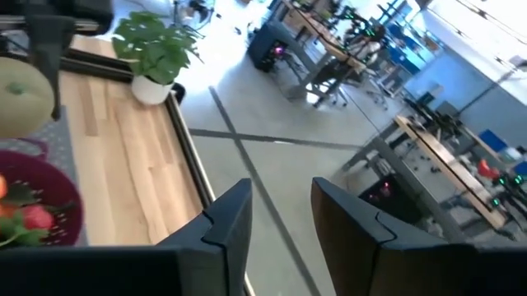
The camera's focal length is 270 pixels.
Aiming the tool tip at the strawberry located at (39, 220) without moving forward requires twenty-one centimetres left and nine centimetres down.
The forward offset of the strawberry located at (39, 220) from the gripper's fingertips along the gripper's axis is ten centimetres.
